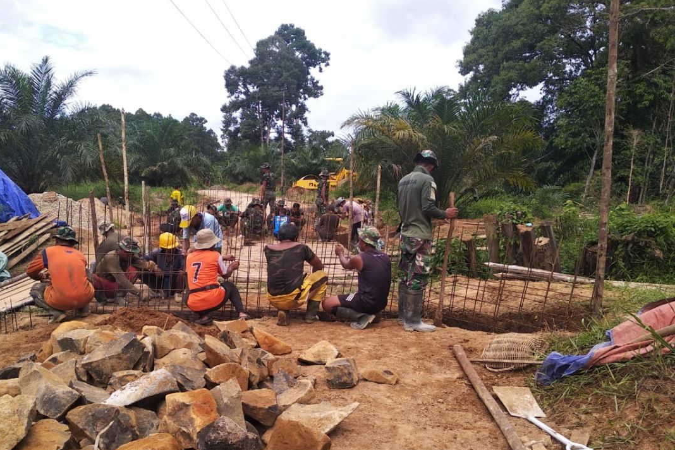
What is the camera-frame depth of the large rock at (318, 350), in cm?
402.0
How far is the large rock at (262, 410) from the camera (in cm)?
289.5
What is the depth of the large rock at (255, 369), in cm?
358.2
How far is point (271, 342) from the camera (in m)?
4.188
